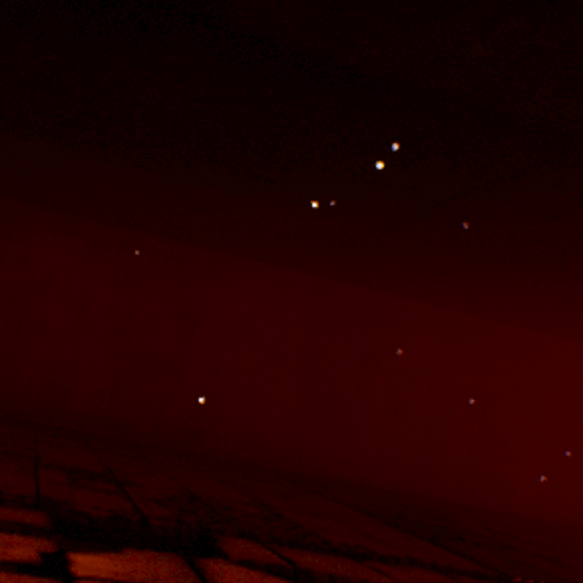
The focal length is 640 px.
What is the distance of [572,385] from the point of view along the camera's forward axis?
10.5 metres

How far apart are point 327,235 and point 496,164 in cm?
249

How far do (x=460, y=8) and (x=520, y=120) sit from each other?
1194 mm

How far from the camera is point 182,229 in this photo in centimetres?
772

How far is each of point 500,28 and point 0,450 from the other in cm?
401

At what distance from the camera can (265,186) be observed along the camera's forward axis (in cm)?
585

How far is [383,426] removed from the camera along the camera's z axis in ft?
30.2

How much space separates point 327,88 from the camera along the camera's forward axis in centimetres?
407

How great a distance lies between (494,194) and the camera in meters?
5.38

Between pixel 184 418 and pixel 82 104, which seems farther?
pixel 184 418

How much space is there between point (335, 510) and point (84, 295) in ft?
14.0

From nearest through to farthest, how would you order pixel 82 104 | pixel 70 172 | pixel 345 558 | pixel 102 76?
pixel 345 558 < pixel 102 76 < pixel 82 104 < pixel 70 172

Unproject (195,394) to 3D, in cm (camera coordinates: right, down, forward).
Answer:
(-128, 136, 821)

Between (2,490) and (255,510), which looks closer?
(2,490)

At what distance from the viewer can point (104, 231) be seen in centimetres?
799

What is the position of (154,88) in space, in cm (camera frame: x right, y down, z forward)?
(-95, -137, 429)

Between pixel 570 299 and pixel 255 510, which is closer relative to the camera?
pixel 255 510

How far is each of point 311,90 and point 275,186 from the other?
5.76ft

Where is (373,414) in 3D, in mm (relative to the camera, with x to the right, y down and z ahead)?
(1048, 1728, 9182)

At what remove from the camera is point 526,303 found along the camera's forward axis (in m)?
8.74

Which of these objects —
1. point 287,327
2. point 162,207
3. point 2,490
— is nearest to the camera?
point 2,490

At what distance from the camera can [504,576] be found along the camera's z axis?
400 centimetres

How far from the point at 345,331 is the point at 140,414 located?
309cm
